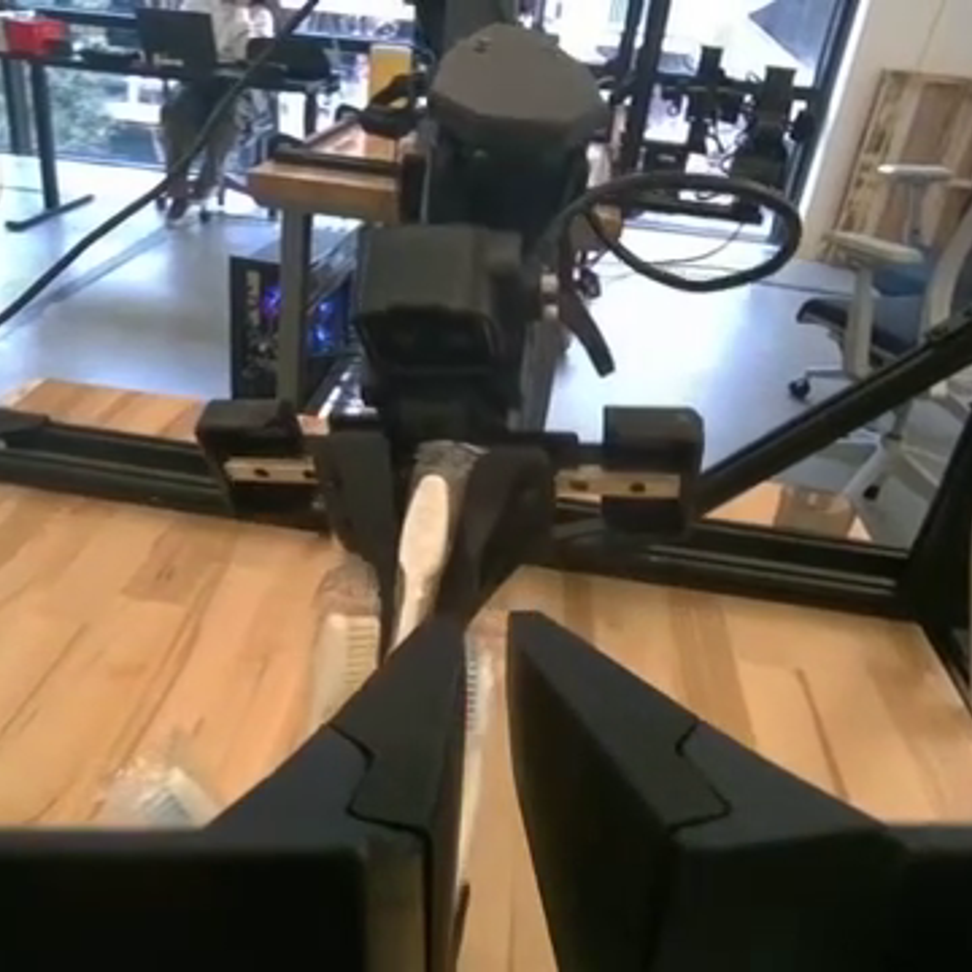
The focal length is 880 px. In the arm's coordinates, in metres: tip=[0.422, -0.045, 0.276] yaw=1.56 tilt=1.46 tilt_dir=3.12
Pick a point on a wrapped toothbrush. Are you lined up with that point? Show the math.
Wrapped toothbrush: pixel (427, 541)
Where the gripper would land, going straight down: below the picture
Error right in the picture ≈ 0.002 m
Error up in the picture ≈ 0.160 m
Picture right, in the arm's axes = (cos(yaw), sin(yaw)) = (cos(1.56), sin(1.56)) = (0.011, 1.000)
Picture up, in the arm's axes = (-sin(yaw), cos(yaw)) = (-1.000, 0.011)
Move = error right × picture right + error up × picture up = 0.002 × (0.011, 1.000) + 0.160 × (-1.000, 0.011) = (-0.160, 0.004) m
New position = tip + move = (0.422, -0.045) + (-0.160, 0.004) = (0.262, -0.041) m
Distance to move = √((-0.160)² + 0.004²) = 0.160 m
Lined up (within 0.02 m)? 0.160 ≥ 0.02, so no
